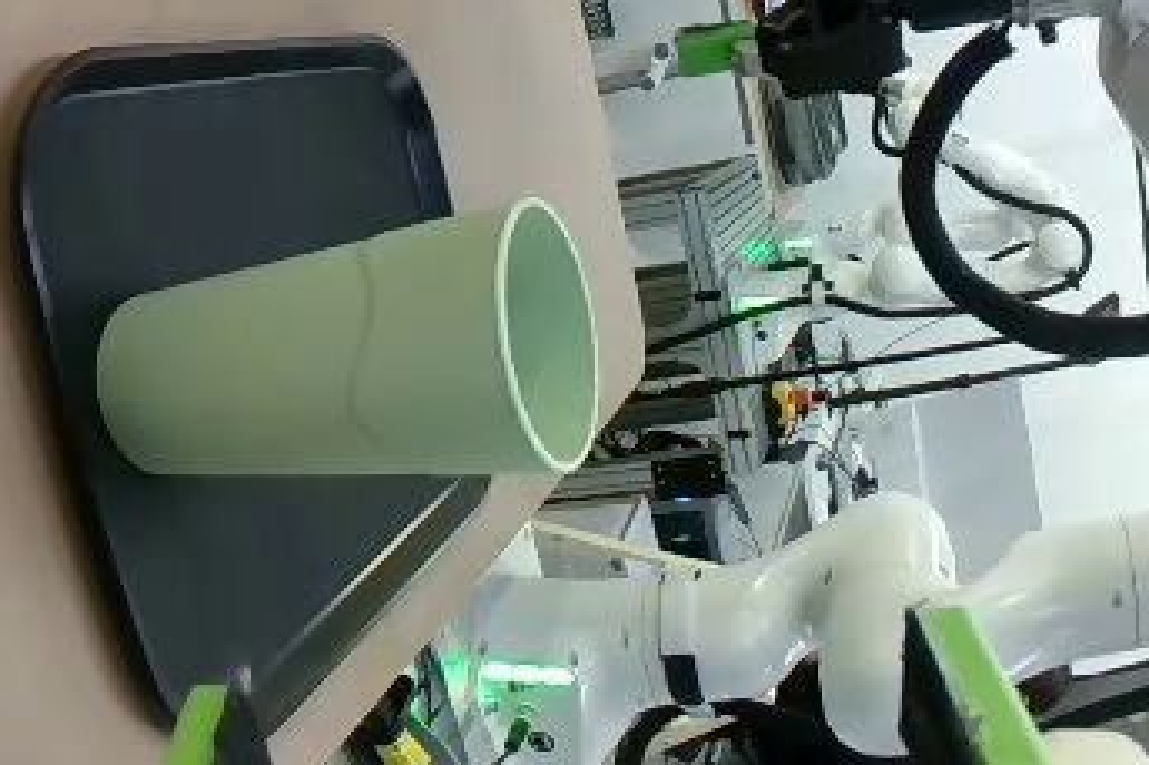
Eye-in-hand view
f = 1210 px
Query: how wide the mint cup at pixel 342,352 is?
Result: 73 millimeters
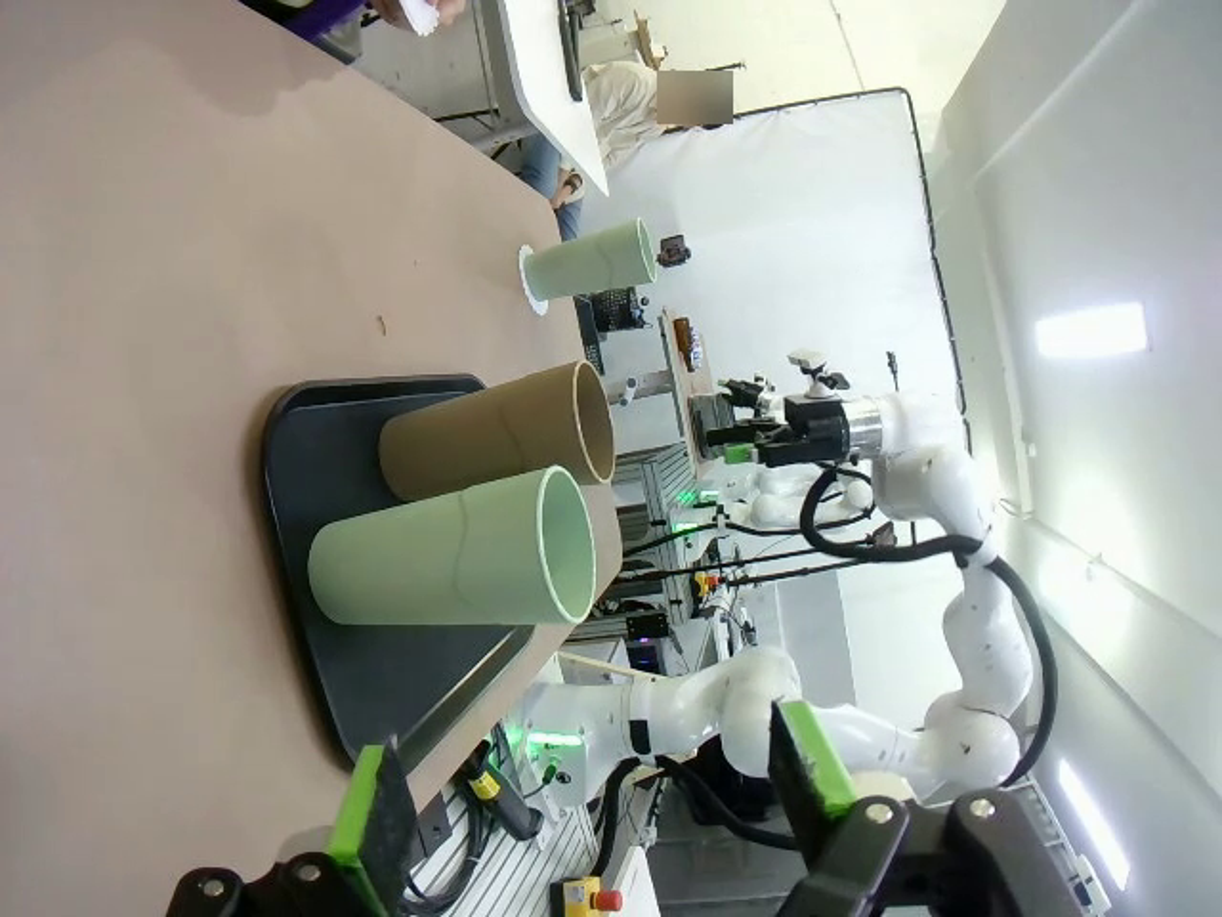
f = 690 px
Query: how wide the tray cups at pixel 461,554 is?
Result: 73 millimeters
